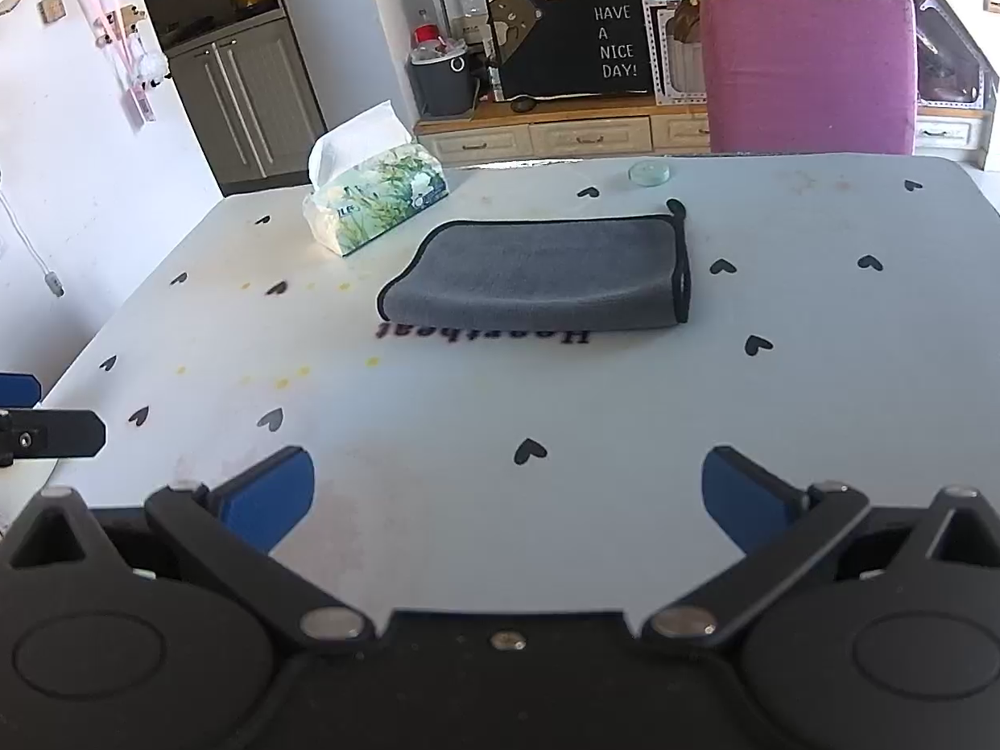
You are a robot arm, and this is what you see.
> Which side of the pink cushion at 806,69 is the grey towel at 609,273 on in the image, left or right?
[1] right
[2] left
[2]
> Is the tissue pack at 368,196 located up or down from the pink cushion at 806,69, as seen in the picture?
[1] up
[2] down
[2]
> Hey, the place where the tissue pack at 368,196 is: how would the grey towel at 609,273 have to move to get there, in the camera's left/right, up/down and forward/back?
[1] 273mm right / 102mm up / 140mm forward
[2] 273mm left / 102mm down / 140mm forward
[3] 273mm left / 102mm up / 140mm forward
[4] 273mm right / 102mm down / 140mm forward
[3]
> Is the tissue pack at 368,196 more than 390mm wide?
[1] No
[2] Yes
[1]
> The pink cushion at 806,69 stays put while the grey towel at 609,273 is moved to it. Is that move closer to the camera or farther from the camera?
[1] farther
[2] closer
[1]
